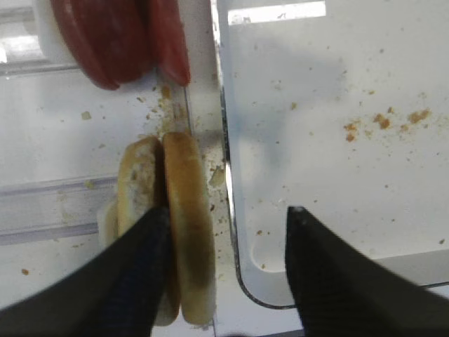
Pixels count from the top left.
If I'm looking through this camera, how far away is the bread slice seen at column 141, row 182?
I'd say 13.9cm.
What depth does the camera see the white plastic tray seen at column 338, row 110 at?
It's roughly 21.7cm from the lens.
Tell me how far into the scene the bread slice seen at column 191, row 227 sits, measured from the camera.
The camera is 12.7cm from the bread slice seen at column 191, row 227.
